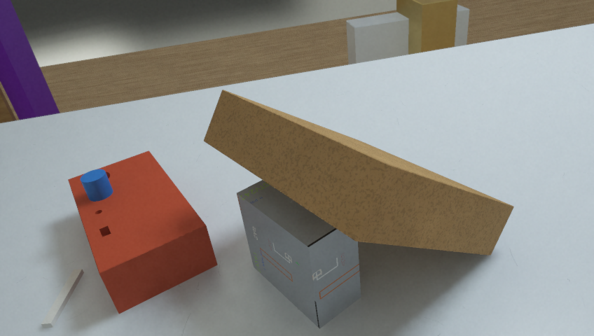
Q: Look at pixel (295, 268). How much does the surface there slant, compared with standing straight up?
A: 0°
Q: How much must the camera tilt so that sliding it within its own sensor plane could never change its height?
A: 59°
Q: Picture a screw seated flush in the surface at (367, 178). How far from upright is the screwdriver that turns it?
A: 53°
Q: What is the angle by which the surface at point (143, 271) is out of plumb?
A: 0°
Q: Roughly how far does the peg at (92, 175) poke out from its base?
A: 1 in
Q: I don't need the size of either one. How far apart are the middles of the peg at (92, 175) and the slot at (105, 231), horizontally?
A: 3 in
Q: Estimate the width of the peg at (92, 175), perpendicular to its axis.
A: 1 in
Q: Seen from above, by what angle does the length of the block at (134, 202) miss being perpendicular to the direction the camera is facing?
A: 58°
